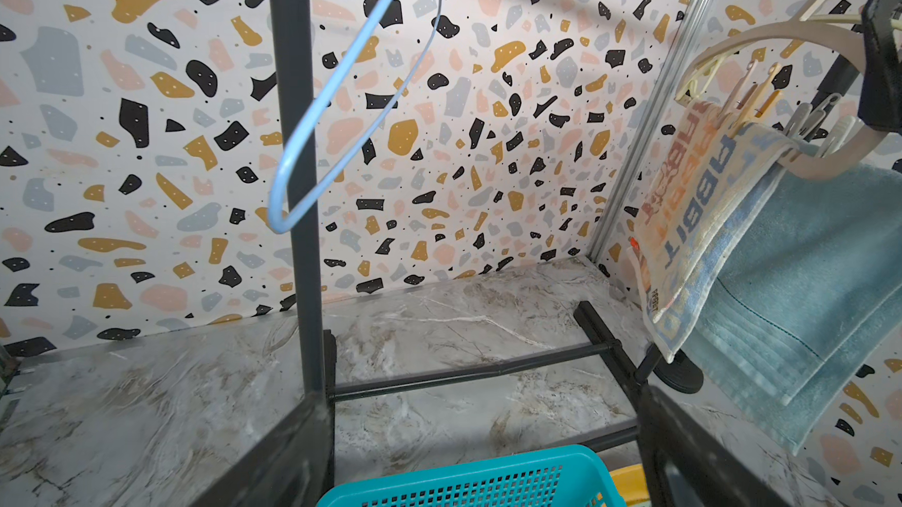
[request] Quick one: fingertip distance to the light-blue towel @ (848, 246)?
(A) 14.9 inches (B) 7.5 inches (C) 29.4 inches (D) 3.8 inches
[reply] A
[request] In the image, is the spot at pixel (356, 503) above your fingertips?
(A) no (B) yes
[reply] A
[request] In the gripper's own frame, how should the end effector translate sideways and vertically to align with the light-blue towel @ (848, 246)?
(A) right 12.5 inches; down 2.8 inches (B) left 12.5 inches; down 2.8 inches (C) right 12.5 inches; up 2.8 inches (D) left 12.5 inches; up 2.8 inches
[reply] A
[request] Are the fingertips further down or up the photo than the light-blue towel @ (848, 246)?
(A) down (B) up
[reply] A
